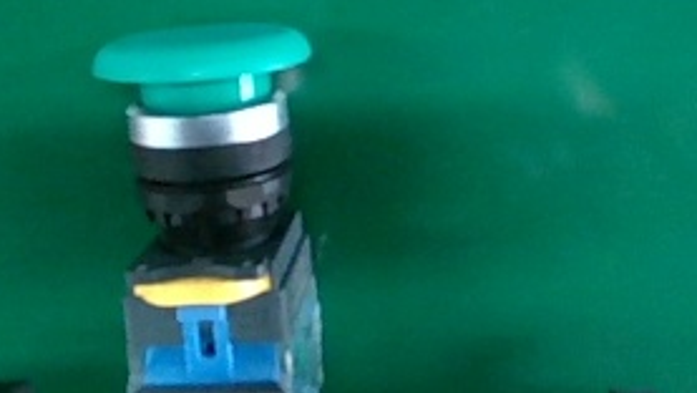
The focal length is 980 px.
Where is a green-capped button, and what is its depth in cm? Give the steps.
Location: (217, 66)
Endpoints: (102, 79), (305, 60)
Span in the image = √((305 − 102)² + (79 − 60)²) = 204 px
Physical span ≈ 3.8 cm
Depth = focal length × physical span ÷ span in the image = 980 × 3.8 ÷ 204 = 18.3 cm
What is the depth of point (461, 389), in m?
0.201
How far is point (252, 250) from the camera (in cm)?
17.0
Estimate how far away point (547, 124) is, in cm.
19.5
